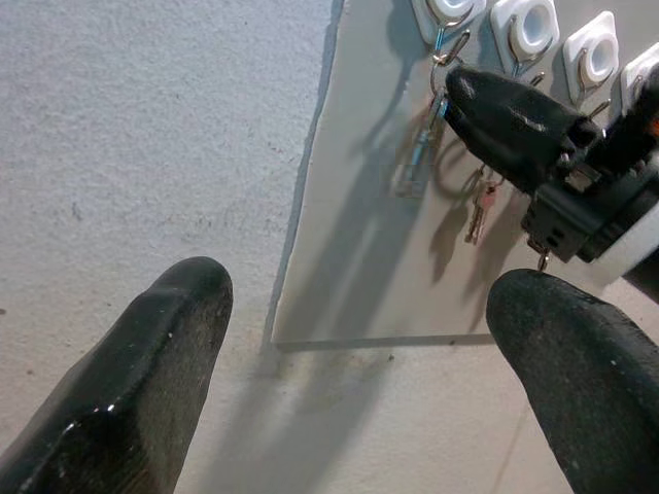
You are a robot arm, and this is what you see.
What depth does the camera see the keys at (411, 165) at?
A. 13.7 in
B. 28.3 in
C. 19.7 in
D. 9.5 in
D

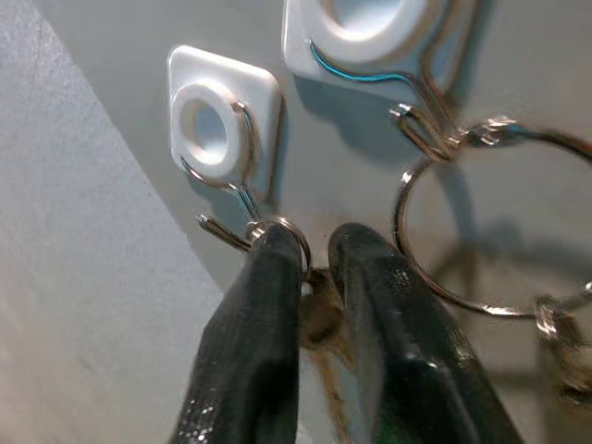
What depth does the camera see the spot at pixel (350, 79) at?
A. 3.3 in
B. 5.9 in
A

